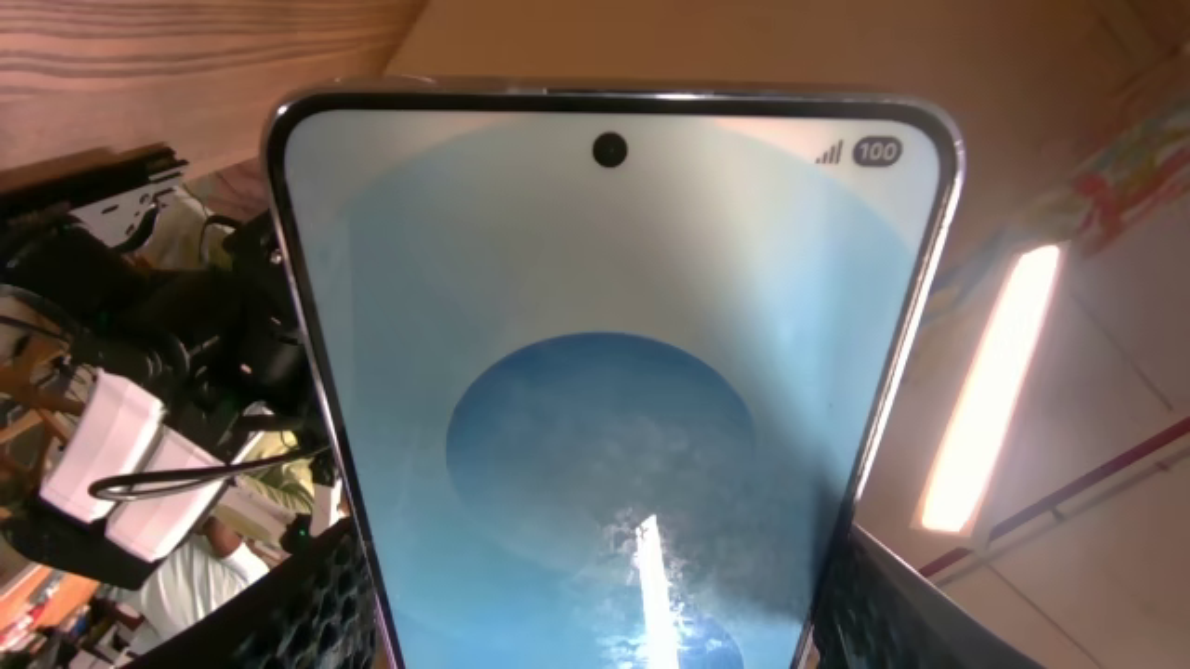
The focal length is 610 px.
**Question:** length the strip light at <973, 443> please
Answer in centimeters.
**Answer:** 96.1

